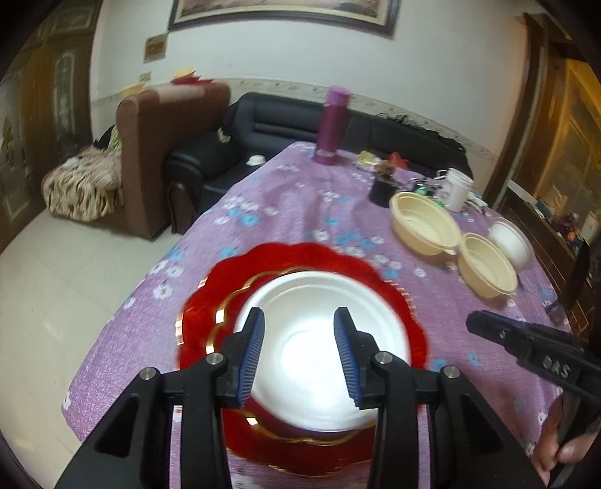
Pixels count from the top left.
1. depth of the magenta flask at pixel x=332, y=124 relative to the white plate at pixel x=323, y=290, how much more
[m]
0.329 m
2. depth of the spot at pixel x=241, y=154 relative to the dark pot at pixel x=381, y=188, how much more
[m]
1.013 m
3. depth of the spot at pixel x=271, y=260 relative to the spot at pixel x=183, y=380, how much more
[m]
0.152 m
